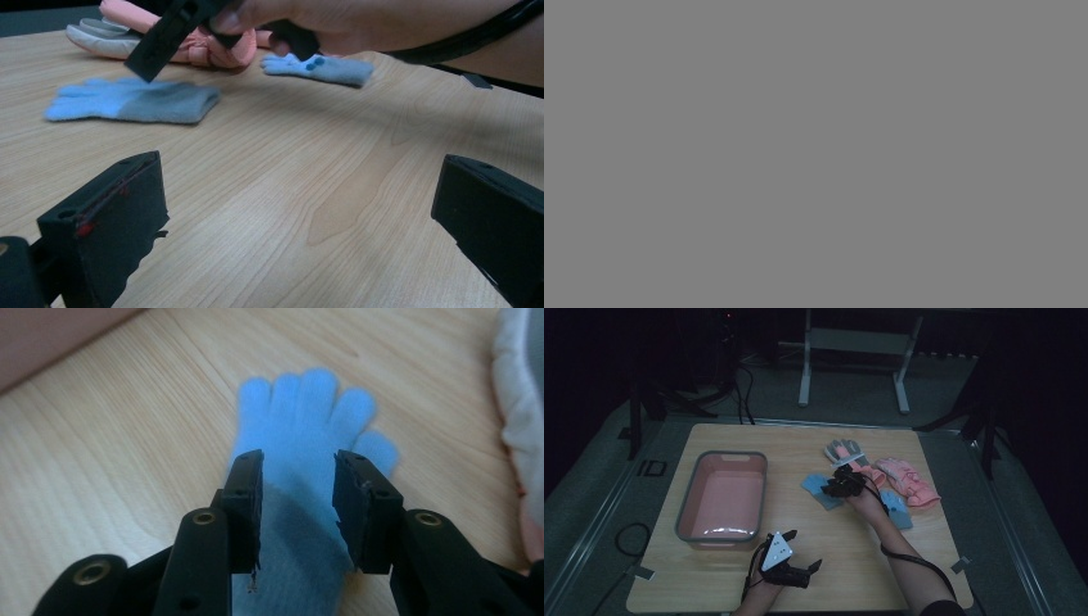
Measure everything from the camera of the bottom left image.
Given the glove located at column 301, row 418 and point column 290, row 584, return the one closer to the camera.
The nearer one is point column 290, row 584.

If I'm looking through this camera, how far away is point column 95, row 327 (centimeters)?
The camera is 18.6 cm from point column 95, row 327.

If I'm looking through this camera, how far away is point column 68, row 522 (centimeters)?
The camera is 14.1 cm from point column 68, row 522.

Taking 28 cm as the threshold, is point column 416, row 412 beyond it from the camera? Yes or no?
no

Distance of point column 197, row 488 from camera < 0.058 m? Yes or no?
no

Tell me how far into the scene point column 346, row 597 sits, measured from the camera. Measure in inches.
4.7 in, roughly.

